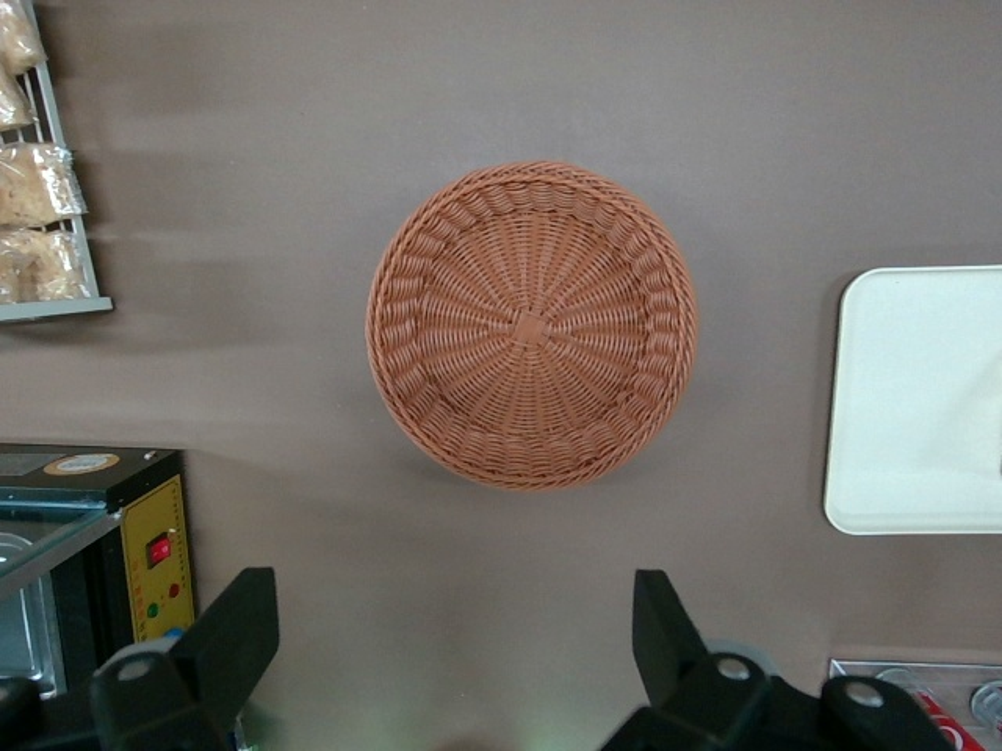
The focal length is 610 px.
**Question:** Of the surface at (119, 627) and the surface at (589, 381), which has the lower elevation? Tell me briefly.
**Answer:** Of the surface at (119, 627) and the surface at (589, 381), the surface at (589, 381) is lower.

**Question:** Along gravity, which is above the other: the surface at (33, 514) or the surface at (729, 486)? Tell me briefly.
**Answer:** Of the surface at (33, 514) and the surface at (729, 486), the surface at (33, 514) is higher.

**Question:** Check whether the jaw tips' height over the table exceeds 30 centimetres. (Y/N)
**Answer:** Y

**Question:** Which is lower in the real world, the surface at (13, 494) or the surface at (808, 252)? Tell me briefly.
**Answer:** Of the surface at (13, 494) and the surface at (808, 252), the surface at (808, 252) is lower.

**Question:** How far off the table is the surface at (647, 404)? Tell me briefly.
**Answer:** Measured up from the table, the surface at (647, 404) is at 4.5 centimetres.

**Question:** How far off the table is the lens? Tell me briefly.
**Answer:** The camera is 58.9 centimetres above the table.

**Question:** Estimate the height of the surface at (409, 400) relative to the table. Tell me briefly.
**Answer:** The surface at (409, 400) is 4.3 centimetres above the table.

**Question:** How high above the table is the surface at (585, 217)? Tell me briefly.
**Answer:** Relative to the table, the height of the surface at (585, 217) is 2.4 centimetres.

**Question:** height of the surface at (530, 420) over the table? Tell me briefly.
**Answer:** Measured up from the table, the surface at (530, 420) is at 1.5 centimetres.

